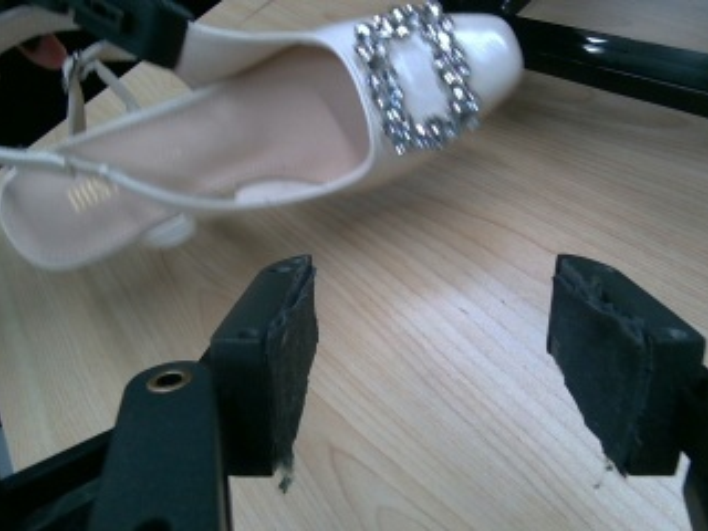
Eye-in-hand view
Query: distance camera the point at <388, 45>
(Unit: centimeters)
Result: Roughly 19.1 cm.
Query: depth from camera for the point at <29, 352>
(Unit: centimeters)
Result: Depth: 30.9 cm.
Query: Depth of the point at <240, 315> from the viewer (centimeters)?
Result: Looks like 7.7 cm.
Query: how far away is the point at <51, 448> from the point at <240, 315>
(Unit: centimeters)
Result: The distance is about 24.3 cm.
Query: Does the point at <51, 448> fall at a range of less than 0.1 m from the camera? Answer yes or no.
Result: No.
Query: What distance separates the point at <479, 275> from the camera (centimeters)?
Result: 21.7 cm.
